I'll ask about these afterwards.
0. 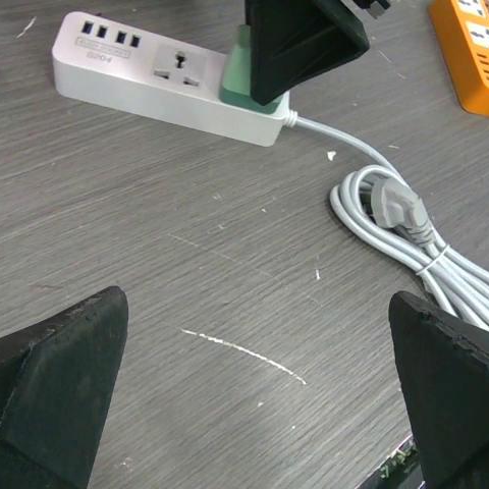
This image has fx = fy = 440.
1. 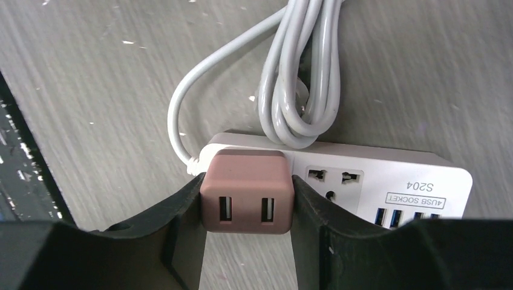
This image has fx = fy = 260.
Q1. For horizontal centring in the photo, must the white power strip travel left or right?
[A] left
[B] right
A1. [A] left

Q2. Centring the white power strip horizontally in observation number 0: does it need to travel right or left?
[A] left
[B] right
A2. [B] right

